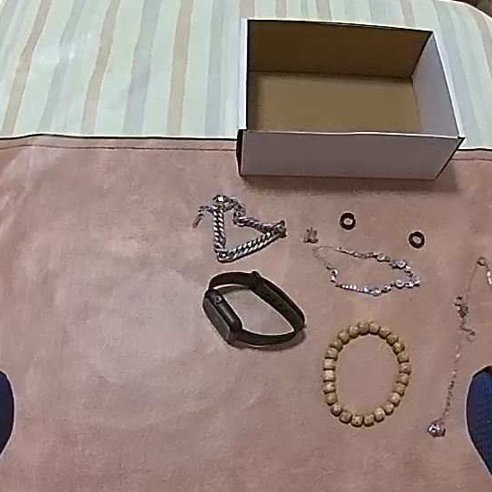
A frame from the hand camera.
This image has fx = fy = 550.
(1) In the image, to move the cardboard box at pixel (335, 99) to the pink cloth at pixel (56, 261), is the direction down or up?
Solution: Down
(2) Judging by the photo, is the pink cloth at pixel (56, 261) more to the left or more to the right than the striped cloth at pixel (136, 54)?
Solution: Left
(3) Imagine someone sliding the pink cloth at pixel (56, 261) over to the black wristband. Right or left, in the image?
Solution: Right
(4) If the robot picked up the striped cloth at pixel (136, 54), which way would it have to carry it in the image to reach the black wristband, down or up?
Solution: Down
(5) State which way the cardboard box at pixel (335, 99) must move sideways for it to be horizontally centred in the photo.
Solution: Left
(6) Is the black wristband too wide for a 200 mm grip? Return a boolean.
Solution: False
